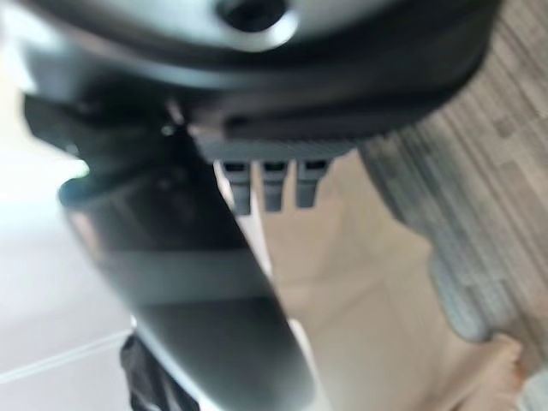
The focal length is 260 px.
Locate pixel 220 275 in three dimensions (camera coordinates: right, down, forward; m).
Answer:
(-0.012, 0.014, 0.060)

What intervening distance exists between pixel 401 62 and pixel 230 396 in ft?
0.28

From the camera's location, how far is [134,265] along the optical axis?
2.16 inches

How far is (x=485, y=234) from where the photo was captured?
0.60 meters

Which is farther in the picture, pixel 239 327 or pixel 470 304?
pixel 470 304

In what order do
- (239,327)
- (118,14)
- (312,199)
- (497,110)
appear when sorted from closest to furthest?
(118,14), (239,327), (312,199), (497,110)

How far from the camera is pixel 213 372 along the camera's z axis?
0.210 feet

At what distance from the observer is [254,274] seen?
0.07 metres

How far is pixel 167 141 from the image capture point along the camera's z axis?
0.176ft

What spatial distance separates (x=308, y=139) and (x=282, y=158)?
0.02 meters

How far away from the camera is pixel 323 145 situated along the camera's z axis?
0.07 metres

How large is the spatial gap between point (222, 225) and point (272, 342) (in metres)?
0.04

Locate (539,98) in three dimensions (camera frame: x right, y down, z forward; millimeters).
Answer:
(508, -221, 487)

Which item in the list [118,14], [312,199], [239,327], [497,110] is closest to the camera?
[118,14]

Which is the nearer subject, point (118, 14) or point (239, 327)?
point (118, 14)

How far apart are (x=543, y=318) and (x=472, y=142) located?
398mm

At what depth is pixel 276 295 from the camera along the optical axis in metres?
0.07

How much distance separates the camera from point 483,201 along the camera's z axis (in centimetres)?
59.4

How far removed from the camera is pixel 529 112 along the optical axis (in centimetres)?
50.2

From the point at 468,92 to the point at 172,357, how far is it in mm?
766

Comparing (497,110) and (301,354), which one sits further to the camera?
(497,110)

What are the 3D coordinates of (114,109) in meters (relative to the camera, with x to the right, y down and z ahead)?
(-0.030, -0.020, 0.049)

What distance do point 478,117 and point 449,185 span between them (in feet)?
0.53
